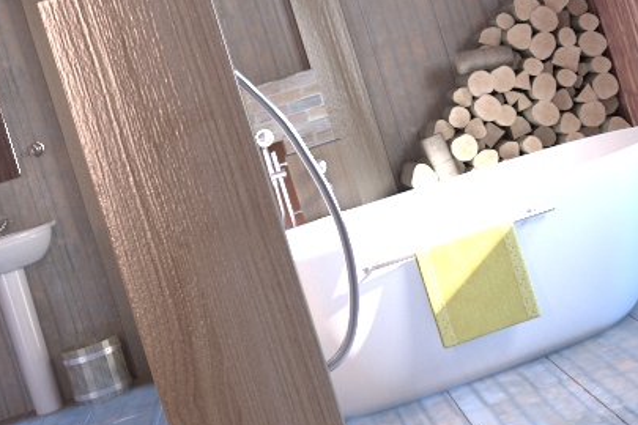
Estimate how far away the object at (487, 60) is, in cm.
733.9
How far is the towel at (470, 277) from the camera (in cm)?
492.8
